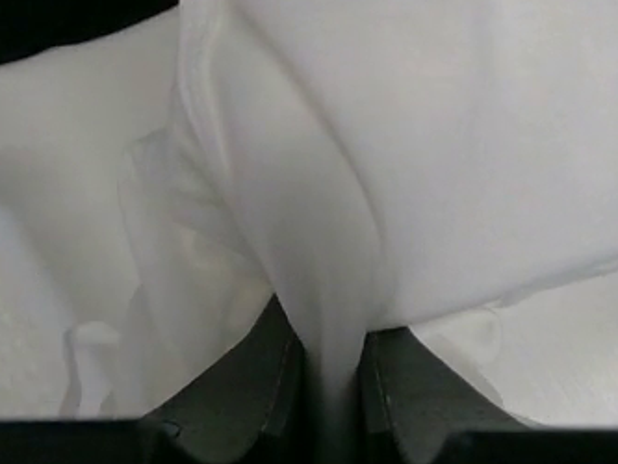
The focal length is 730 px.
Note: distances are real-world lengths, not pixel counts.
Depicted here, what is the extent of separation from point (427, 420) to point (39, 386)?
0.388 m

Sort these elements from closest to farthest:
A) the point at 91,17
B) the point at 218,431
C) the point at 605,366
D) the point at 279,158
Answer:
1. the point at 218,431
2. the point at 279,158
3. the point at 605,366
4. the point at 91,17

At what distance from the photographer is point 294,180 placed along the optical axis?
0.344ft

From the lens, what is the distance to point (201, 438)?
72 millimetres

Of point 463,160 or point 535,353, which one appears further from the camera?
point 535,353

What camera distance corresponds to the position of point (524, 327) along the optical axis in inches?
15.61

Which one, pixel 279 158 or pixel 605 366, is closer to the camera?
pixel 279 158

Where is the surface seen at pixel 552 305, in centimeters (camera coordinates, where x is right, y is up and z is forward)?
(13.4, -4.0, 39.6)

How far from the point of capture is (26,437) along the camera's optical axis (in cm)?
3.5

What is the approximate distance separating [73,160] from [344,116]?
35.7cm

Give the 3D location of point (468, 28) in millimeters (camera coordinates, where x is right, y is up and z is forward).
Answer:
(25, 31, 110)

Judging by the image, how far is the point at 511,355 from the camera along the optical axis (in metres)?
0.396

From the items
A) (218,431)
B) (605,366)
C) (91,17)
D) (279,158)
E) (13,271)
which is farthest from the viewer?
(91,17)

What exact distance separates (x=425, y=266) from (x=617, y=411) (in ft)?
1.080

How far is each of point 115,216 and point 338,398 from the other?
1.142 ft

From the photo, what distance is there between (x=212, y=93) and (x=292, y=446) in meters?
0.058

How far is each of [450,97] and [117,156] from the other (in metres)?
0.347

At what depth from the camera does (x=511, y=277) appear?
0.113 metres

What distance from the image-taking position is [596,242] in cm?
11.8

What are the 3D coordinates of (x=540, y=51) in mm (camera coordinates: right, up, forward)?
(37, 29, 113)

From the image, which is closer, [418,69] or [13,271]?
[418,69]

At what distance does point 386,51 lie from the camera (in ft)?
0.356

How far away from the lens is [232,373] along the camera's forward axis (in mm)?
95
